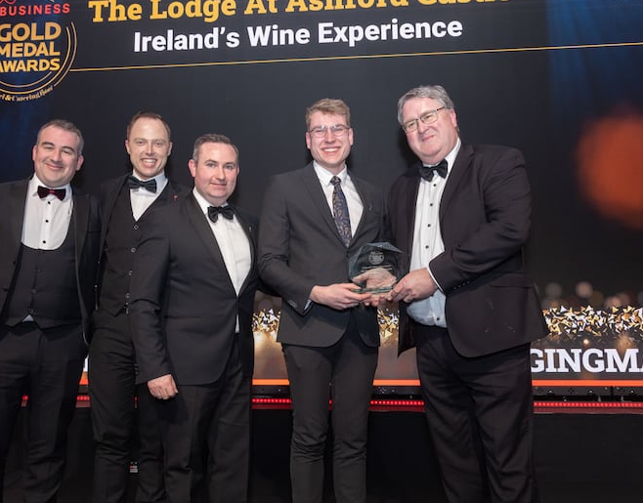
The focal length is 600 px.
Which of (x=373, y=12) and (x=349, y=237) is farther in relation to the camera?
(x=373, y=12)

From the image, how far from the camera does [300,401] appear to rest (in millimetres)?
2618

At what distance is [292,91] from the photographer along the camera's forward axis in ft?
13.9

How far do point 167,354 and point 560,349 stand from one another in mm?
2626

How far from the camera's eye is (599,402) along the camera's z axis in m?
3.88

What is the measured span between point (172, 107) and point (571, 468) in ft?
11.8

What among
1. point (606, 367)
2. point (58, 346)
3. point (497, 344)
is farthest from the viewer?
point (606, 367)

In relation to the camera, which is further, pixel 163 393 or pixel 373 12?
pixel 373 12

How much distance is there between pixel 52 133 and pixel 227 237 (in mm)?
1081

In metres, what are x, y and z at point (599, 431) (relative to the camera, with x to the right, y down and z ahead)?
(1.78, 1.15, 3.86)

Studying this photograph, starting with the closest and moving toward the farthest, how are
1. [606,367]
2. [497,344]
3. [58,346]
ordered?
1. [497,344]
2. [58,346]
3. [606,367]

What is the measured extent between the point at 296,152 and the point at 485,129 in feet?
4.26

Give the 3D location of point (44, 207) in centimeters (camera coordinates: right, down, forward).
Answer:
(-138, -22, 299)

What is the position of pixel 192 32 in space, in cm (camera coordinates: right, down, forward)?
(-94, -158, 434)

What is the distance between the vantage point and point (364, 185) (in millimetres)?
2926

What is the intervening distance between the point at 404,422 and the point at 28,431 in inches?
88.5

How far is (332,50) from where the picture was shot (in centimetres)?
424

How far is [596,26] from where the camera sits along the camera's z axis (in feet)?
13.6

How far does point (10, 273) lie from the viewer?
2.79m

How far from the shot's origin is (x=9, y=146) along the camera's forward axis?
14.0 feet

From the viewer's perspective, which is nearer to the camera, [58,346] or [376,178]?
[58,346]

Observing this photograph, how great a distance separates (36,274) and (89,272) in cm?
25

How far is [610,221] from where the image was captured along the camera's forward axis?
13.0 feet
